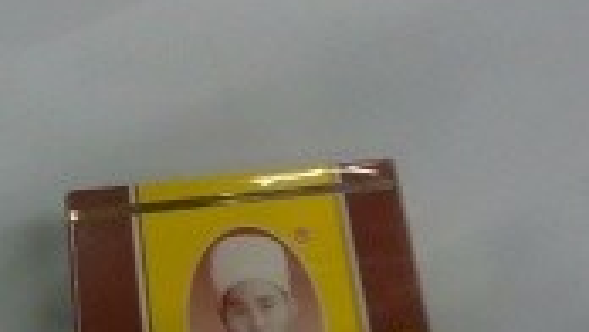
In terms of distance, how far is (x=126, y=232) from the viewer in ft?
0.408

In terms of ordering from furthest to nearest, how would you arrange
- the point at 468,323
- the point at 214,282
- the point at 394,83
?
the point at 394,83 → the point at 468,323 → the point at 214,282

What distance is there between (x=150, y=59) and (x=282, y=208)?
0.057 metres

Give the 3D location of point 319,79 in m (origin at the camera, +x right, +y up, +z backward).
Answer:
(0.005, 0.019, -0.171)

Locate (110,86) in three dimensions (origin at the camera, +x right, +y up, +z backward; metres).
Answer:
(-0.041, 0.018, -0.163)

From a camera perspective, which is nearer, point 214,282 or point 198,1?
point 214,282

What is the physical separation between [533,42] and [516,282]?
0.195 feet

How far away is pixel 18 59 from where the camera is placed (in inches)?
6.38

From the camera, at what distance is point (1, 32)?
6.46 inches

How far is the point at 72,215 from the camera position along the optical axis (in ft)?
0.408

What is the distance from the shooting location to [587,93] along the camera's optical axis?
18.0 centimetres

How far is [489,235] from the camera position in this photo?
162 millimetres

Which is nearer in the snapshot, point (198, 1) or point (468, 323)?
point (468, 323)

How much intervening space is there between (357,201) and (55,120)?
0.069 meters

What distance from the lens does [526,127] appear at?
0.174 metres

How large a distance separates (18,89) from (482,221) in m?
0.105

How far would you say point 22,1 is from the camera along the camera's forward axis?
168 millimetres

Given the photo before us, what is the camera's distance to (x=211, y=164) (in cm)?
15.9

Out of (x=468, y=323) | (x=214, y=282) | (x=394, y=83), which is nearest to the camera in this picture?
(x=214, y=282)

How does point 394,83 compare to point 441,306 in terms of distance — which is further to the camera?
point 394,83

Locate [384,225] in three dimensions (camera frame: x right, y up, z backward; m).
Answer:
(0.015, -0.011, -0.131)

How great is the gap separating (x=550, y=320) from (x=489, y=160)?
3.7 centimetres

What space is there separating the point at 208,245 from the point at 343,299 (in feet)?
0.081
